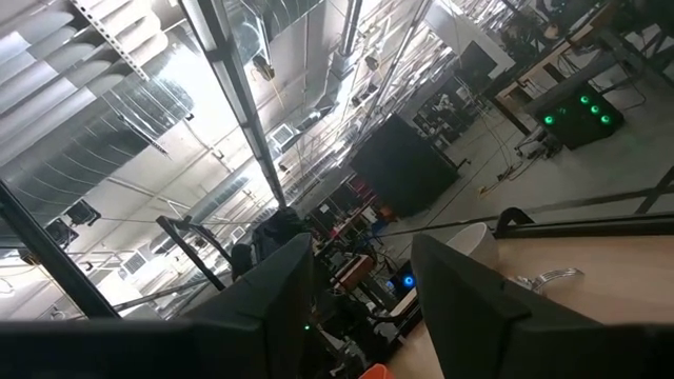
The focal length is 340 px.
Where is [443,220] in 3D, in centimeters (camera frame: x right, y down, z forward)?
(143.1, 45.0, 451.3)

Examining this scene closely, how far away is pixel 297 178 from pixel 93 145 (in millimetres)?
3037

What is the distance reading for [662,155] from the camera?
2.059 metres

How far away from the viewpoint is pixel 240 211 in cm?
514.3

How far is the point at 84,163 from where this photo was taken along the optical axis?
97.00 inches

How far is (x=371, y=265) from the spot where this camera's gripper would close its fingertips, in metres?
2.019

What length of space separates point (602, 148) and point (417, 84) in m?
2.691

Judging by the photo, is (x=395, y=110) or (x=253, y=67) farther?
(x=395, y=110)

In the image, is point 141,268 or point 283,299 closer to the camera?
point 283,299

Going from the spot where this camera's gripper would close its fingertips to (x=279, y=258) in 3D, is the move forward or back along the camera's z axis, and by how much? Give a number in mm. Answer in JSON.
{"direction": "back", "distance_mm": 29}

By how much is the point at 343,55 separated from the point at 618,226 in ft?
15.184

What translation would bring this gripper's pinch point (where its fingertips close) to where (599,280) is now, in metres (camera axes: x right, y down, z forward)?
(0.321, 0.100, 0.315)

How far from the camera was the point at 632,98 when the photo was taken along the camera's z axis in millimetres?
2871

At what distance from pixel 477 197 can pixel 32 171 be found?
430.6 cm

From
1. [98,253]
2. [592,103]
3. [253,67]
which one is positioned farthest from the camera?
[98,253]

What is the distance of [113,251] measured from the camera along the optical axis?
4248mm

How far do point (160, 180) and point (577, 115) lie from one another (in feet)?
14.447

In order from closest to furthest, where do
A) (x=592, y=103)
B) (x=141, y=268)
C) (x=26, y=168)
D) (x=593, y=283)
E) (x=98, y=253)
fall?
(x=593, y=283) → (x=26, y=168) → (x=592, y=103) → (x=98, y=253) → (x=141, y=268)

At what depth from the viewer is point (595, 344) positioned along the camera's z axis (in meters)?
0.039

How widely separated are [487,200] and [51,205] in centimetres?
408.9

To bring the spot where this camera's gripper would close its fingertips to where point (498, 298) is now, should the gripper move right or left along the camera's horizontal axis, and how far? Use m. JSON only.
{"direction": "right", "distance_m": 0.020}

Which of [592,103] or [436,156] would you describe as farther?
[436,156]

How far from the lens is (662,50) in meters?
2.670

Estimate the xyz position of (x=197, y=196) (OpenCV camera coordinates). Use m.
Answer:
(-2.011, 0.142, 4.942)

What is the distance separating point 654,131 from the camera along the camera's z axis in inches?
92.77

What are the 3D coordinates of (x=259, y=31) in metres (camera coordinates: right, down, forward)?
(-0.622, -1.268, 2.767)

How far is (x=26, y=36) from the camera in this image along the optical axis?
150.7cm
